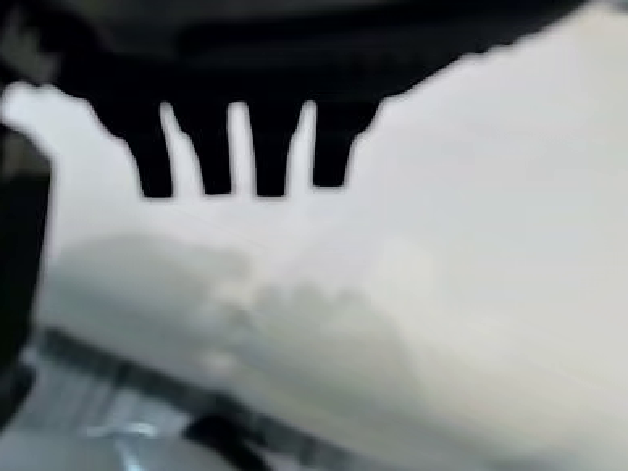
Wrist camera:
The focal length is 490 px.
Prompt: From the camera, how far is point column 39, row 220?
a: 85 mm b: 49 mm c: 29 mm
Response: a

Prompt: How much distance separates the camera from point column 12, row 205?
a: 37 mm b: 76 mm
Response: b

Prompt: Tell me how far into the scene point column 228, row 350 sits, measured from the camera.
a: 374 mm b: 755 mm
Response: a

